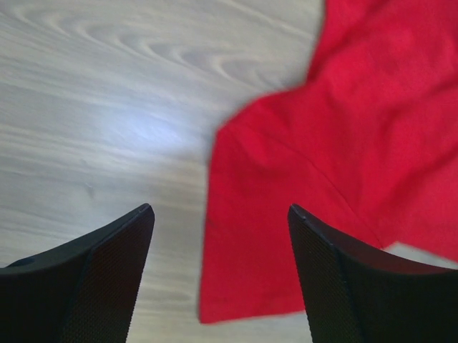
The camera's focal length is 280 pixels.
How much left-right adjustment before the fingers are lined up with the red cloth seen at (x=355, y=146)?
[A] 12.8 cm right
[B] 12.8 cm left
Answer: [A]
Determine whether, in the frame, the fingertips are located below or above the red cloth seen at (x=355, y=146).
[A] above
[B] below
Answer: [B]
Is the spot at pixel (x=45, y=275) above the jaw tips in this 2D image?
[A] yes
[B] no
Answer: [B]
